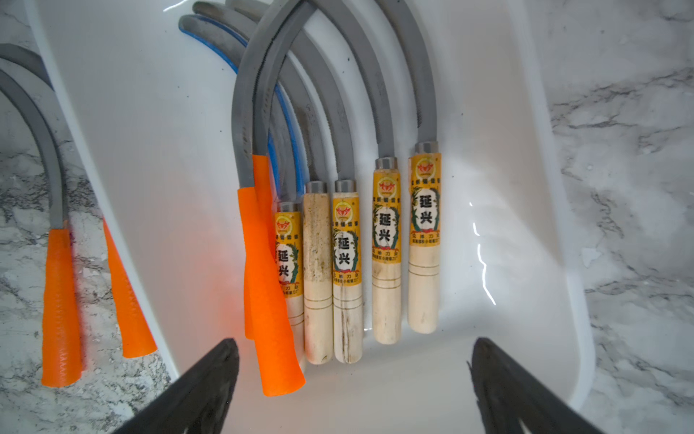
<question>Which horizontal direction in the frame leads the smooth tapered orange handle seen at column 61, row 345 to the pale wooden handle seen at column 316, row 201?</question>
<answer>right</answer>
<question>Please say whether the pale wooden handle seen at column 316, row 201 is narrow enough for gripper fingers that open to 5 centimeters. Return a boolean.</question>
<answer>true</answer>
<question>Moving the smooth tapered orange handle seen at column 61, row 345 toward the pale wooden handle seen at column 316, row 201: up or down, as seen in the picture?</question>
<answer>up</answer>
